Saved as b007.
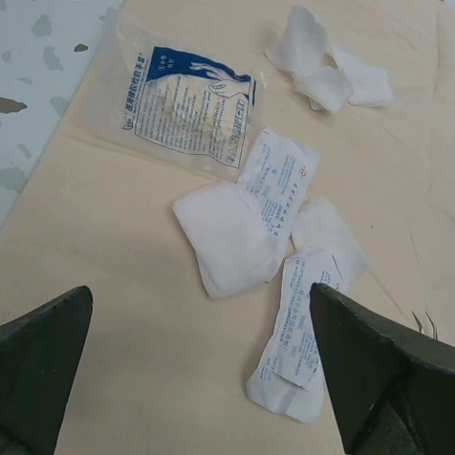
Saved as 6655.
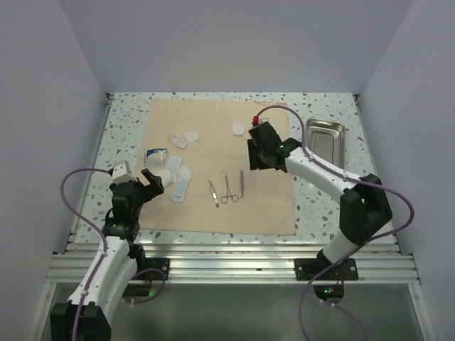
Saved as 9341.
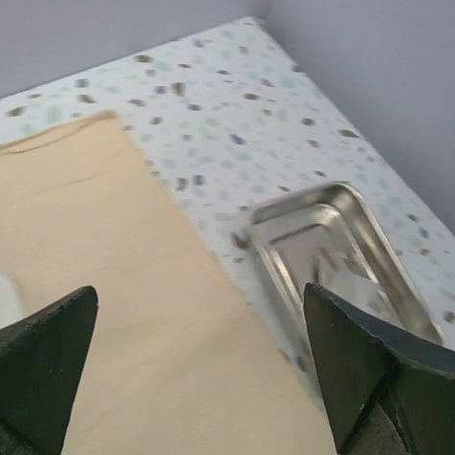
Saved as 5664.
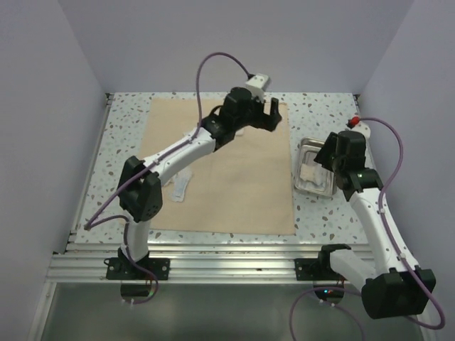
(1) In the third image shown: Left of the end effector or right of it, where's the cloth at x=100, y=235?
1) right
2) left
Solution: 2
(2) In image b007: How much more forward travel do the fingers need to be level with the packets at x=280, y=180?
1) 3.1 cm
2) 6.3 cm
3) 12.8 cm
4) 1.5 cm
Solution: 3
